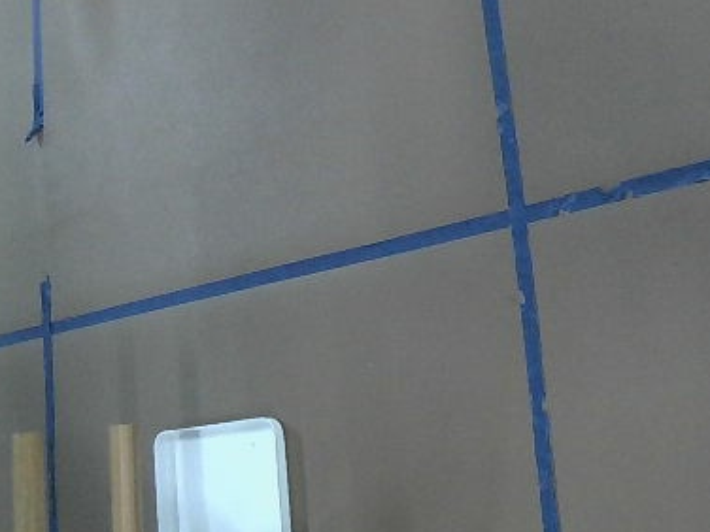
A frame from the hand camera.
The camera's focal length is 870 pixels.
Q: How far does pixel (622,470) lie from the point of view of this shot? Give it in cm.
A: 42cm
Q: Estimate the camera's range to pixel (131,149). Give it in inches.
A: 26in
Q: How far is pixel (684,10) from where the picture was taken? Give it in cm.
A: 43cm
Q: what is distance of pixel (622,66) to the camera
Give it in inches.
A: 18in
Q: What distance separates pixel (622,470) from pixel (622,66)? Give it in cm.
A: 21cm
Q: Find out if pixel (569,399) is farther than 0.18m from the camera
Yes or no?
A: yes
